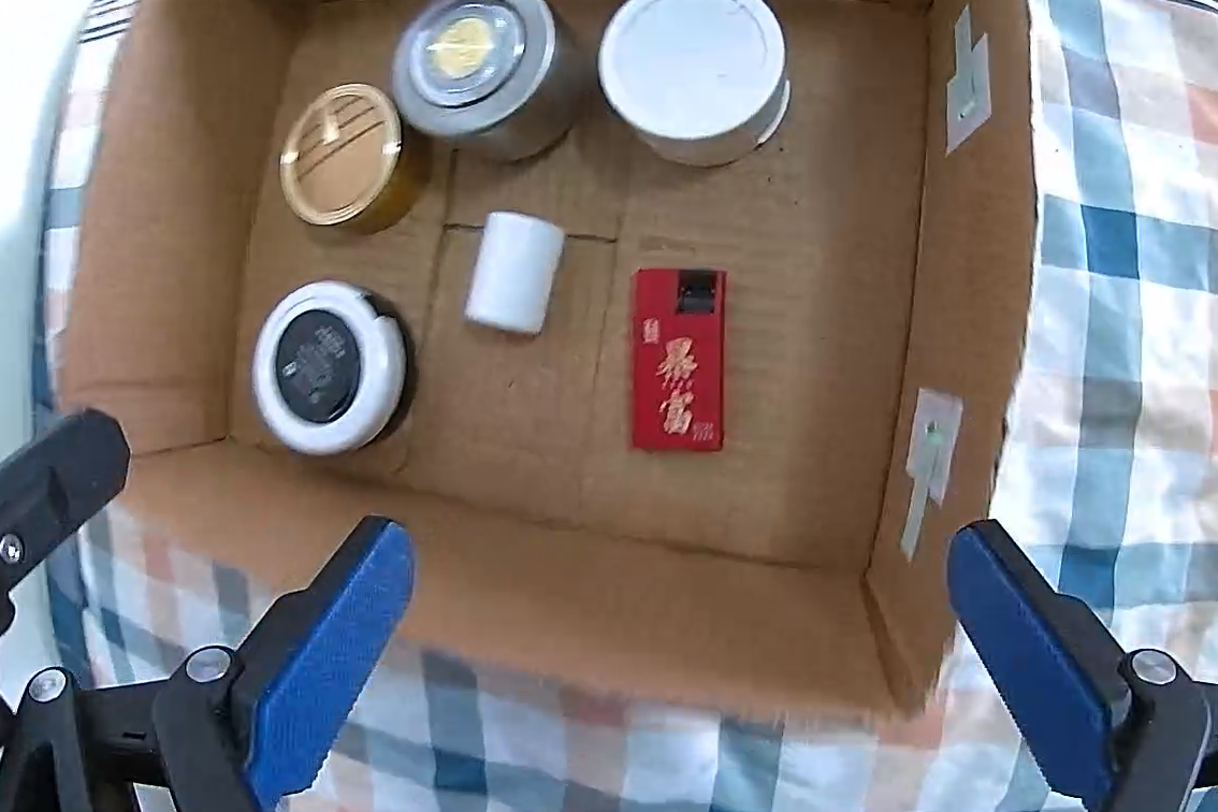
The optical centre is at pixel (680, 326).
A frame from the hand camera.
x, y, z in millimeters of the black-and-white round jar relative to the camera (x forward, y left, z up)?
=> [244, 143, -8]
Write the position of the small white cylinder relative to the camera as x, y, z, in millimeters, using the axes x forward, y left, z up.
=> [239, 60, 26]
